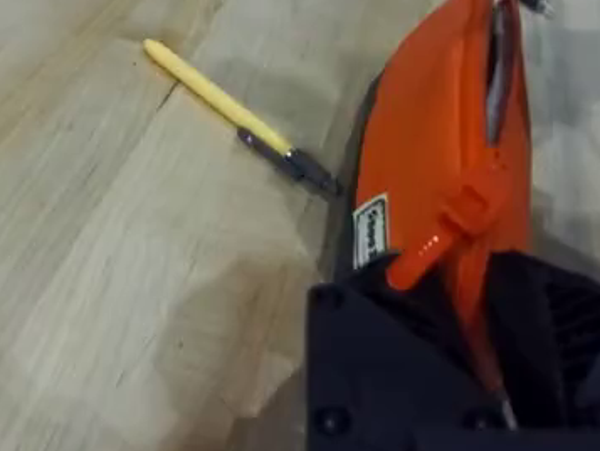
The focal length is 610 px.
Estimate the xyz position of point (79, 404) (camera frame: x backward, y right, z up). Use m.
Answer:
(-0.227, -0.081, -0.066)

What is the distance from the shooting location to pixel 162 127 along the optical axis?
0.323 m

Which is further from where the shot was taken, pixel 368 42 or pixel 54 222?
pixel 368 42

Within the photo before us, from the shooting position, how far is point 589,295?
6.48 inches

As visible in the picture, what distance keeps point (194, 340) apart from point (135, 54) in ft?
0.605

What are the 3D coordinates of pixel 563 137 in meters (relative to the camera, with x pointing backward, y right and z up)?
(-0.396, 0.173, 0.058)

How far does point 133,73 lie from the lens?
34.4 cm

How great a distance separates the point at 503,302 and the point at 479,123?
0.066m

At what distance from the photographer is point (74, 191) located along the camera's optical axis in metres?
0.286

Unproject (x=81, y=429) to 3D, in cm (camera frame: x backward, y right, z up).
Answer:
(-22.2, -7.8, -7.3)

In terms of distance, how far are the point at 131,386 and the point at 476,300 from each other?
5.24 inches

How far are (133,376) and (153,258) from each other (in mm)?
55

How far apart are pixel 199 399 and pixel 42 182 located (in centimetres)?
12.7

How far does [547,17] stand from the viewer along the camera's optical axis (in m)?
0.491

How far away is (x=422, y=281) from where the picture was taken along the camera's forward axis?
177 millimetres

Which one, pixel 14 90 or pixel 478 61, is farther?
pixel 14 90

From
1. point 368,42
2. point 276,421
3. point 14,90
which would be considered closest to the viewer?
point 276,421

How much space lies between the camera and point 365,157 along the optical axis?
24.7 centimetres

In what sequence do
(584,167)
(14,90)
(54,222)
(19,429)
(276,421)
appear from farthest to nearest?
(584,167) > (14,90) > (54,222) > (276,421) > (19,429)

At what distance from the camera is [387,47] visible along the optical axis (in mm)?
415

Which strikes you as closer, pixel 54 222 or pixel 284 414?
pixel 284 414

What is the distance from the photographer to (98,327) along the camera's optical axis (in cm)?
24.7

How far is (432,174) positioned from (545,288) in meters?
0.058
